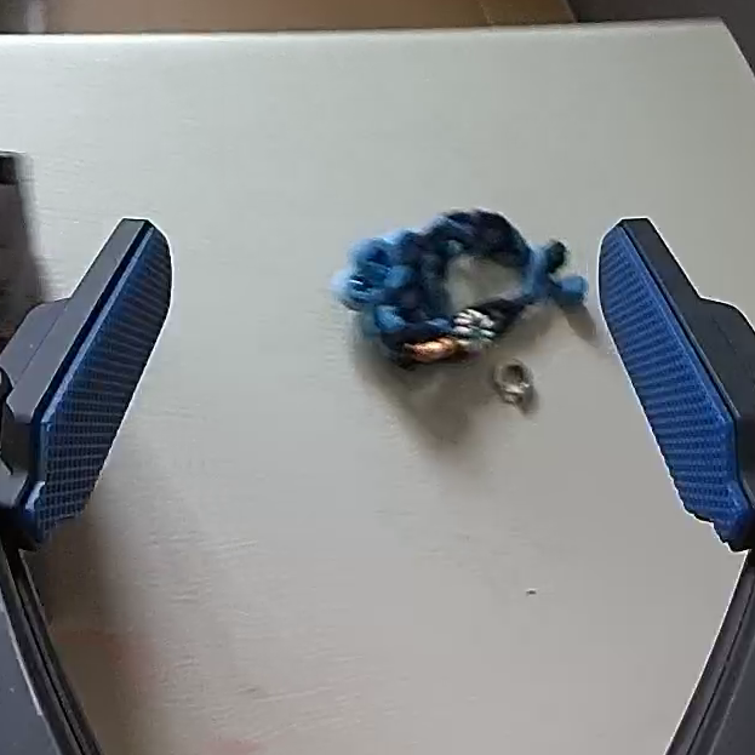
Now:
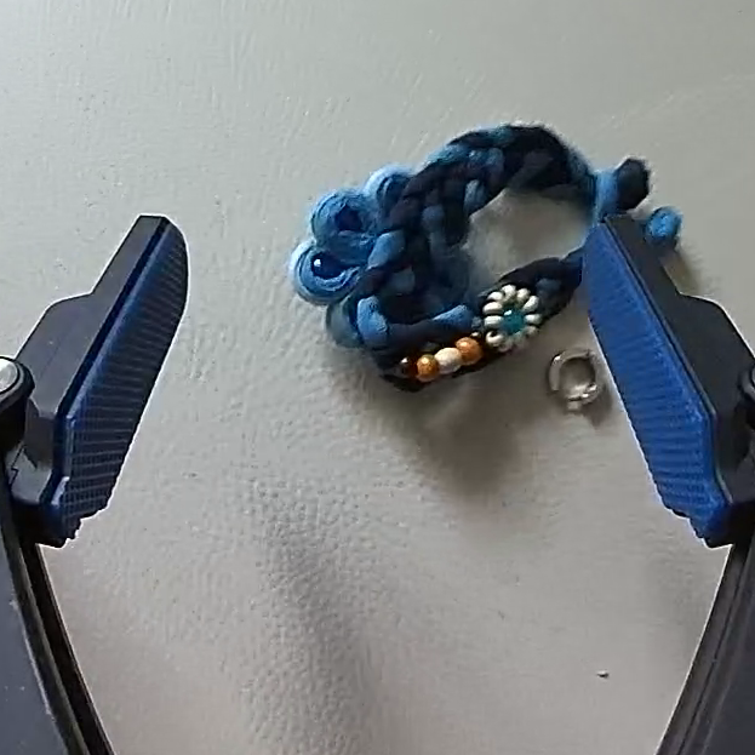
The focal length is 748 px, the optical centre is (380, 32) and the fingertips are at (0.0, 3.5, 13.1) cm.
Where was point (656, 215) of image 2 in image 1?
[570, 279]
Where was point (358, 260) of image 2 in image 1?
[380, 282]
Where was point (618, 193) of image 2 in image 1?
[546, 261]
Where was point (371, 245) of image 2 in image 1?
[389, 273]
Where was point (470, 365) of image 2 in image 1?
[449, 356]
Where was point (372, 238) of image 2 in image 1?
[390, 269]
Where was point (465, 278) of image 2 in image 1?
[443, 304]
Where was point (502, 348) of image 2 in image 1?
[469, 350]
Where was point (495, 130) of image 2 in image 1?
[470, 212]
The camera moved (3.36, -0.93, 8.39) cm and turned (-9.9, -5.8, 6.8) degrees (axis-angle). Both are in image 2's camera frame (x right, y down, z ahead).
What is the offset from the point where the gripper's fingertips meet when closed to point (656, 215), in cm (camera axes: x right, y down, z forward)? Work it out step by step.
Same point in image 1: (570, 279)
Lens distortion: significant, but it mostly cancels in the depth
With the camera's turn undone = (570, 279) rotated by (9.9, 5.8, -6.8) degrees = (664, 120)
Shift in y = 120 - 215 = -95 px
Pixels from centre = 120 - 32 = 88 px
Depth = (focal length × move down - pixels from centre × move ahead) / shift = (748 × (-0.93) - 88 × 8.39) / (-95) = (-695.64 - 738.32) / (-95) = -1433.96 / (-95) = 15.1 cm
Right of the camera ≈ 6.0 cm
Down from the camera ≈ 4.0 cm
From the fingertips = (right, down, depth) - fingertips = (6.0, 4.0, 15.1) - (0.0, 3.5, 13.1) = (6.0, 0.5, 2.0) cm
Would closing now pinch that exact spot? no
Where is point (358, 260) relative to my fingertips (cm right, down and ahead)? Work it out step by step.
Same point in image 1: (380, 282)
Lens distortion: small
With the camera's turn undone = (380, 282) rotated by (9.9, 5.8, -6.8) degrees = (476, 140)
Shift in y = 140 - 260 = -120 px
Pixels from centre = 140 - 32 = 108 px
Depth = (focal length × move down - pixels from centre × move ahead) / shift = (748 × (-0.93) - 108 × 8.39) / (-120) = (-695.64 - 906.12) / (-120) = -1601.76 / (-120) = 13.3 cm
Right of the camera = (x - centre x) × depth / focal length = (358 - 380) × 13.3 / 748 = -0.4 cm
Down from the camera = (y - centre y) × depth / focal length = (260 - 32) × 13.3 / 748 = 4.1 cm
From the fingertips = (right, down, depth) - fingertips = (-0.4, 4.1, 13.3) - (0.0, 3.5, 13.1) = (-0.4, 0.6, 0.2) cm
Would closing now pinch that exact spot? yes
